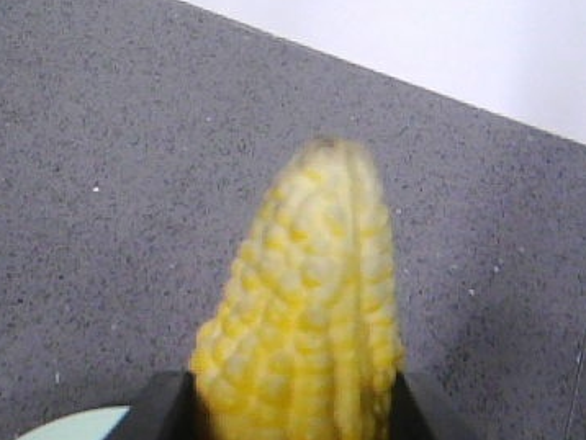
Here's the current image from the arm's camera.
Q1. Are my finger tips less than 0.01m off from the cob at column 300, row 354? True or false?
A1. False.

